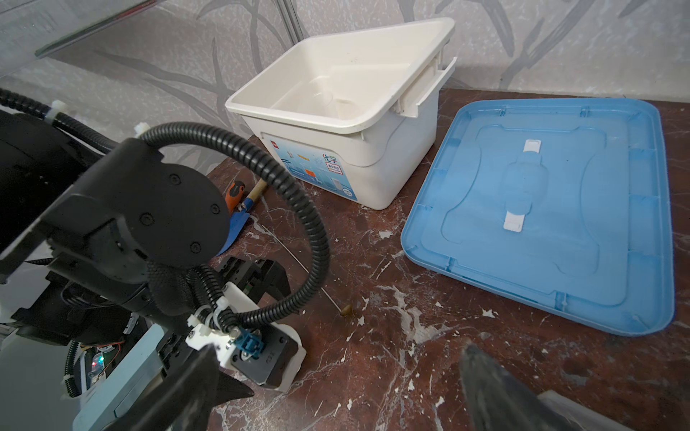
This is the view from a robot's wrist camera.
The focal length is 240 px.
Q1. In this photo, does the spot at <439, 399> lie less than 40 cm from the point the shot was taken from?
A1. Yes

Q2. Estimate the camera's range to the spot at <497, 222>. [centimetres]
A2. 31.5

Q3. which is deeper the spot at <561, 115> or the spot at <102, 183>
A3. spot at <561, 115>

